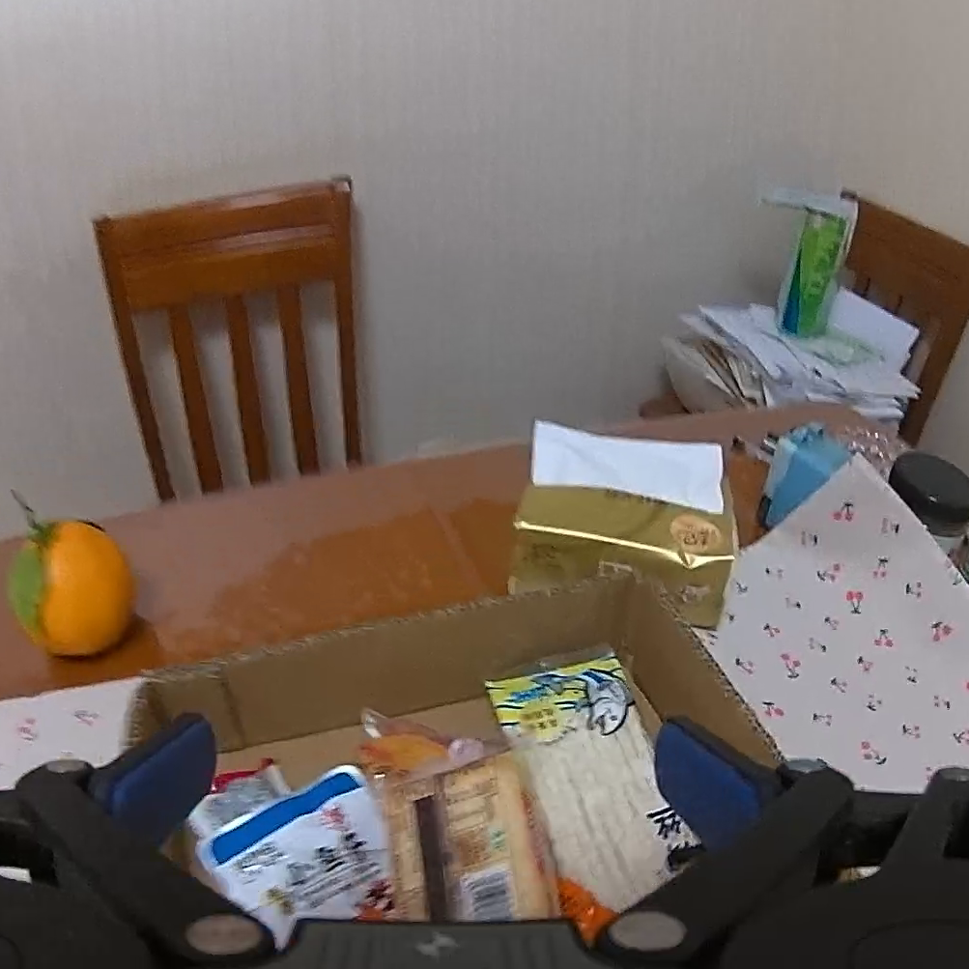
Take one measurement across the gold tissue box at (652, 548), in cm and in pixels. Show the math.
Real size ≈ 13.1 cm
Endpoints: (514, 537), (735, 555)
Size in pixels = √((735 - 514)² + (555 - 537)²) = 222 px
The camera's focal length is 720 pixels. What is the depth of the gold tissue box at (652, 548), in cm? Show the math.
Distance = focal length · real size / size in pixels = 720 · 13.1 / 222 = 42.5 cm
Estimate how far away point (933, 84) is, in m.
0.887
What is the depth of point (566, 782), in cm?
30.3
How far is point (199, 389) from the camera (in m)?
1.065
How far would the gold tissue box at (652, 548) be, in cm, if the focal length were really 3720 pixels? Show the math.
Distance = focal length · real size / size in pixels = 3720 · 13.1 / 222 = 219.5 cm
